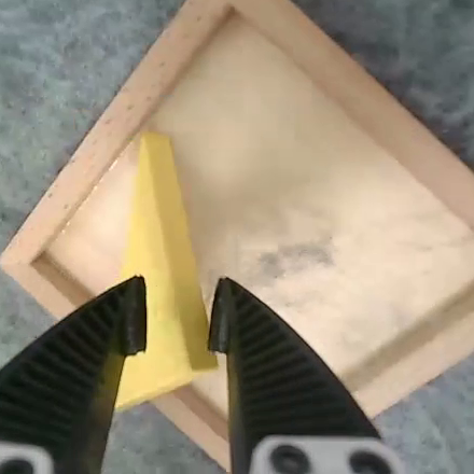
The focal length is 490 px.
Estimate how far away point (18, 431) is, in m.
0.079
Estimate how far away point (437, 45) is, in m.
0.123
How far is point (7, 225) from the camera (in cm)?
18.6
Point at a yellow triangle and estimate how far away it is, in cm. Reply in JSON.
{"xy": [154, 204], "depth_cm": 14.7}
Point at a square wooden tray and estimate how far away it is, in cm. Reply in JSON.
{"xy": [323, 198], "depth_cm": 14.4}
